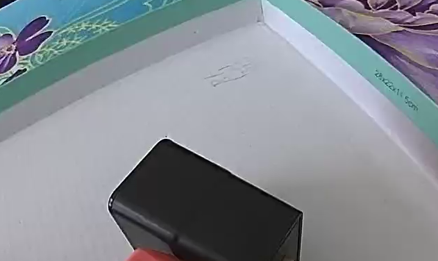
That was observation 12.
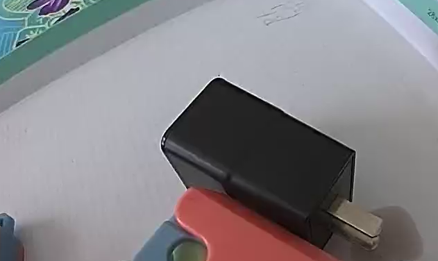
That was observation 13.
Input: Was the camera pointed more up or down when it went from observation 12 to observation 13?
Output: down
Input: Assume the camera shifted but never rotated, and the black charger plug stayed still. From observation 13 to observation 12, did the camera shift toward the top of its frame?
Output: yes
